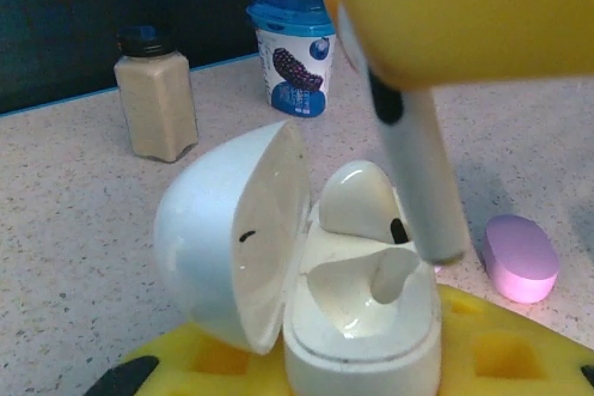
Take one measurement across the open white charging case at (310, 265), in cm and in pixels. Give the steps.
Physical span: about 4.3 cm
Edge pixels: (188, 166), (439, 370)
Apparent span = sqrt((439 - 188)^2 + (370 - 166)^2) = 323 px
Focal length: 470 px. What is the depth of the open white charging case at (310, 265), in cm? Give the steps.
Distance = focal length * physical span / apparent span = 470 * 4.3 / 323 = 6.3 cm
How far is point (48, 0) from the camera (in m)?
0.46
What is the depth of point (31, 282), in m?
0.27
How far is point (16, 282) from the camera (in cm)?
27.4
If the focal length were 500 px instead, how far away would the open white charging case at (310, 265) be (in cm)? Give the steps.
Distance = focal length * physical span / apparent span = 500 * 4.3 / 323 = 6.7 cm
